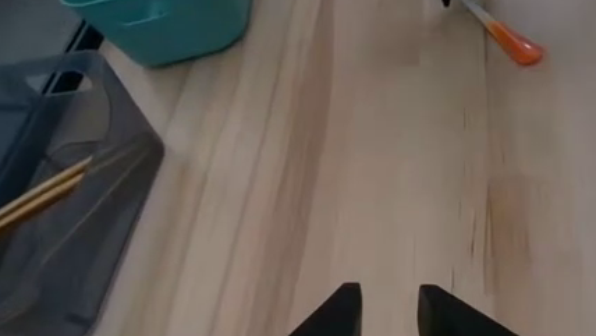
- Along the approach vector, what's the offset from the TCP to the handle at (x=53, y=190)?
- 215 mm
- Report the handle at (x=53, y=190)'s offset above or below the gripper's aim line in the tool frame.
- Down: 27 mm
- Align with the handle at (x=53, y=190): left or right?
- Left
